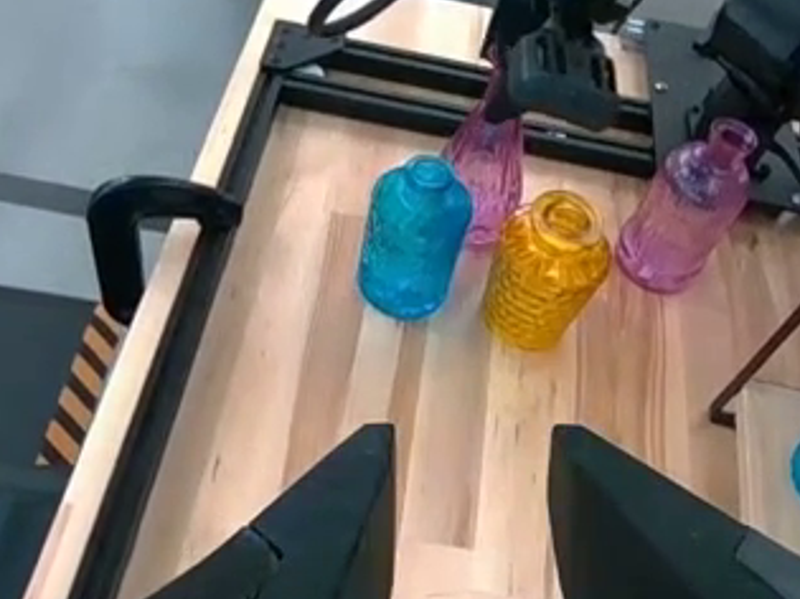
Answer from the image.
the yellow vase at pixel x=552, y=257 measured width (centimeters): 6
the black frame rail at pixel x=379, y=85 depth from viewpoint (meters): 0.68
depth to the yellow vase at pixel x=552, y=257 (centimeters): 49
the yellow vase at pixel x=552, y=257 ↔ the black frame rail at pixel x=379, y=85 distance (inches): 11
